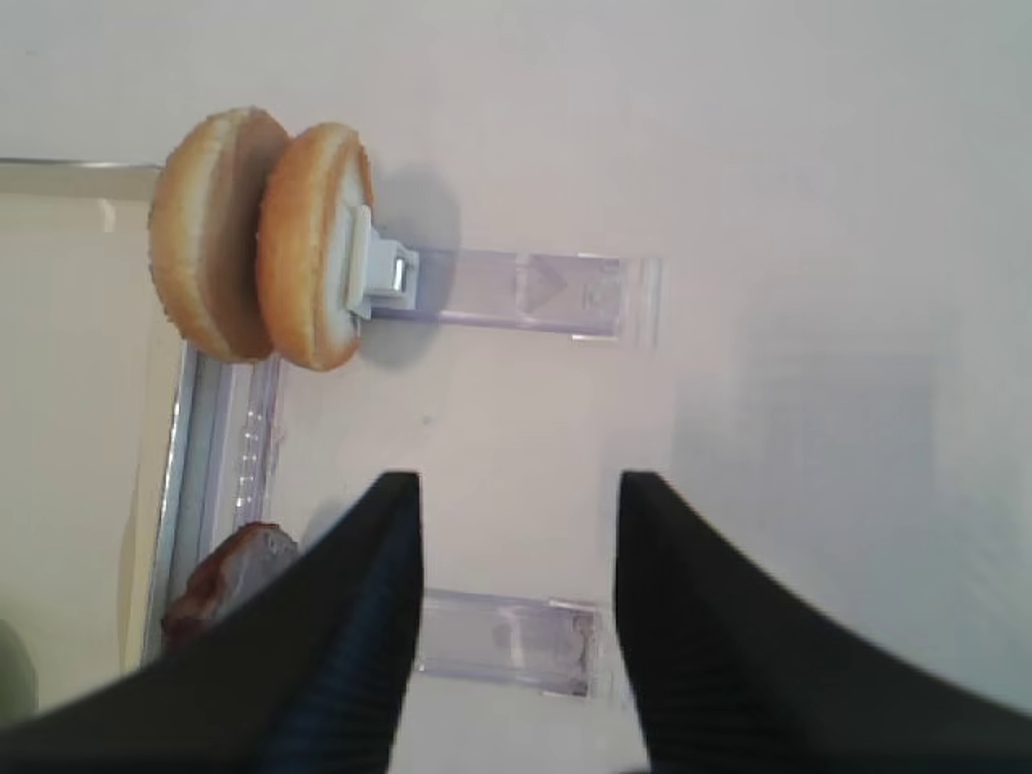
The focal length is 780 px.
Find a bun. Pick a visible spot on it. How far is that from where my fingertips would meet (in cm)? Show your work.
Where the fingertips would meet: at (517, 523), depth ≈ 12.2 cm
Bun: at (205, 208), depth ≈ 25.5 cm
Forward = object depth − fingertip depth = 25.5 − 12.2 = 13.3 cm
Right of the fingertips ≈ -10.1 cm
Down from the fingertips ≈ -7.5 cm
Total distance = √(forward² + right² + down²) = √(13.3² + (-10.1)² + (-7.5)²) = 18.3 cm
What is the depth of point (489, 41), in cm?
35.8
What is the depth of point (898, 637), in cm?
31.6
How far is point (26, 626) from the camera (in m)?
0.364
